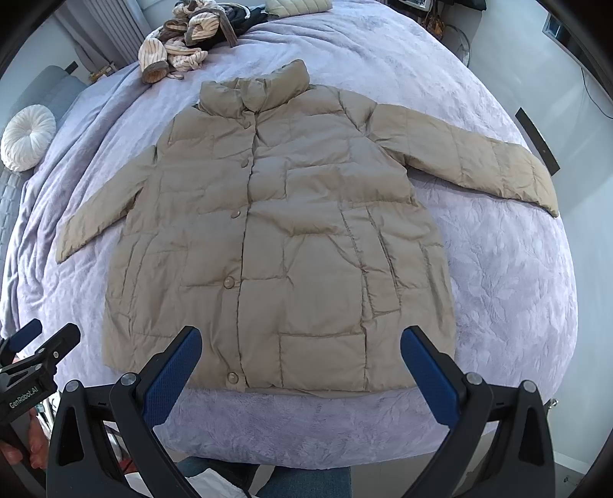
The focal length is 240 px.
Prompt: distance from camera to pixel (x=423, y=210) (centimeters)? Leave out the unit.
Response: 29.3

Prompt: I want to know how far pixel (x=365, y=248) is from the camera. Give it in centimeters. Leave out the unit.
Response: 27.7

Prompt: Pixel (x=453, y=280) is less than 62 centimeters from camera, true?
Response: Yes.

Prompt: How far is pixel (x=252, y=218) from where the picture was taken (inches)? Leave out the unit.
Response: 12.4

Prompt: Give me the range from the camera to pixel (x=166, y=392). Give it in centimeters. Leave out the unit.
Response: 7.1

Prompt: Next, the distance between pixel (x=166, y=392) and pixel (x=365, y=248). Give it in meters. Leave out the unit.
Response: 0.253

